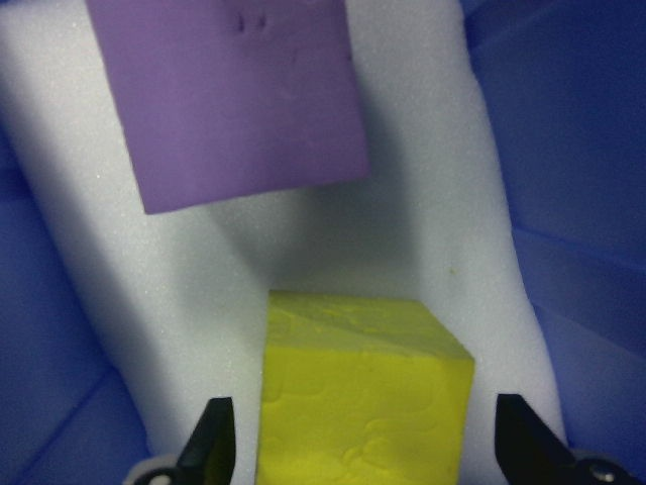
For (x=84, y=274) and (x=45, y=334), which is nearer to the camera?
(x=45, y=334)

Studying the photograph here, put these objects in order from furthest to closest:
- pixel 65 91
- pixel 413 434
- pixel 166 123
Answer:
pixel 65 91, pixel 413 434, pixel 166 123

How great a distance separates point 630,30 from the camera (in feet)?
0.34

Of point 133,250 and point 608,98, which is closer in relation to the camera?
point 608,98

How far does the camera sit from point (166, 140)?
11.1 centimetres

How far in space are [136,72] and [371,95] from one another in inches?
3.51

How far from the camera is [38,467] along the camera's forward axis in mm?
129

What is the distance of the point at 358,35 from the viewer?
16.7 cm

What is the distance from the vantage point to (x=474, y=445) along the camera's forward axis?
0.20m

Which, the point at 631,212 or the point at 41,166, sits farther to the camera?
the point at 41,166

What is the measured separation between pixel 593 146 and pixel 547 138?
0.02 m

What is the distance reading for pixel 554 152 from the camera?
145mm

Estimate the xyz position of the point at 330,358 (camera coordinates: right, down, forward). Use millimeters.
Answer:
(1, 32, 129)

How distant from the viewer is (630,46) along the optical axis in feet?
0.34

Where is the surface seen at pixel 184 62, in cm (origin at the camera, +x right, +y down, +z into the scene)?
(-3.3, -4.2, 10.9)

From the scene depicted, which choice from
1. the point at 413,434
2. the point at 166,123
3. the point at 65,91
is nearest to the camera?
the point at 166,123

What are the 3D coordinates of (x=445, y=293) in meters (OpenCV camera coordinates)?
(0.048, 0.020, 0.188)

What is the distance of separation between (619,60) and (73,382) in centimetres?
18.4

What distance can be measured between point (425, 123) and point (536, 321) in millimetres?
94

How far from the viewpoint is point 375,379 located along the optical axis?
0.13m

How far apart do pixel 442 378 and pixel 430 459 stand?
2.5 cm

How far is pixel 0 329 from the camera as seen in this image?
0.13 meters

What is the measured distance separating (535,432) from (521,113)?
9.9cm
